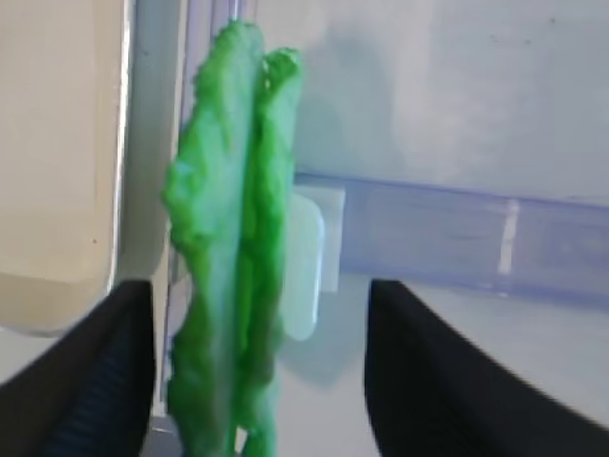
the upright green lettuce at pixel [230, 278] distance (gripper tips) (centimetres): 2
